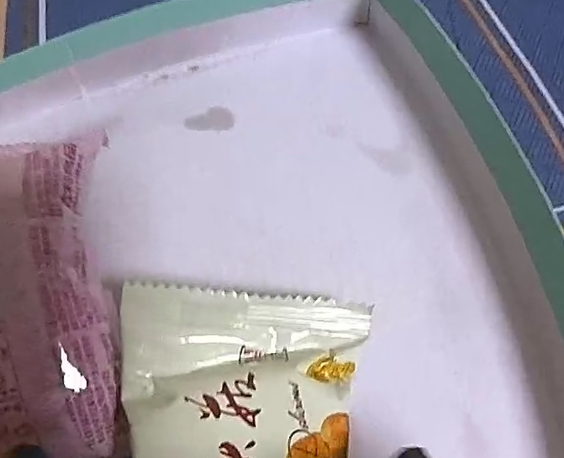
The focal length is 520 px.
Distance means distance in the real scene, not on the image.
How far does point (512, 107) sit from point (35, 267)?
0.177 meters

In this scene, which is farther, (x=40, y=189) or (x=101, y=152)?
(x=101, y=152)

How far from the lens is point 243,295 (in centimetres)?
12.9

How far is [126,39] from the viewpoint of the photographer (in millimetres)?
178

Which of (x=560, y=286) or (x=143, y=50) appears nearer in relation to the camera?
(x=560, y=286)

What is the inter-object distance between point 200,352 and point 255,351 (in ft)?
0.045

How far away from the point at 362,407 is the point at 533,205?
0.253 ft

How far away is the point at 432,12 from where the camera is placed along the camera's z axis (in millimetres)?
210

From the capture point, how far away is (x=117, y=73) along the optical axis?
0.188 metres

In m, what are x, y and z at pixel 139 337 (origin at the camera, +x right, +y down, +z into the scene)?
(-0.034, 0.026, 0.120)

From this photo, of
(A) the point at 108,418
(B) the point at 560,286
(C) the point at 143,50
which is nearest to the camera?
(A) the point at 108,418

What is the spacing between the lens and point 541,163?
0.176 metres

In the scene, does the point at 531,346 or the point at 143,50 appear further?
the point at 143,50

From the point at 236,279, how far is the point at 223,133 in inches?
2.17

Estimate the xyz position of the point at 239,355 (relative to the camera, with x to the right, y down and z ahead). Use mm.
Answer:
(-10, 31, 123)

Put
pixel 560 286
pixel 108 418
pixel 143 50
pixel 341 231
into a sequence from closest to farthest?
pixel 108 418, pixel 560 286, pixel 341 231, pixel 143 50

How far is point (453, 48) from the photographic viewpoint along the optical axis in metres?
0.159

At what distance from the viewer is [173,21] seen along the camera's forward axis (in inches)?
7.03

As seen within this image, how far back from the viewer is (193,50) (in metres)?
0.191

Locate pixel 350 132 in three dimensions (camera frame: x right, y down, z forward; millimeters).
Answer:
(24, -34, 179)

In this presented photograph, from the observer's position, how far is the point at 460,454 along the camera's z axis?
13.2cm

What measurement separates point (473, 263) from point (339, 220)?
4.5cm

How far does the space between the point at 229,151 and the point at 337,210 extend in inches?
1.66
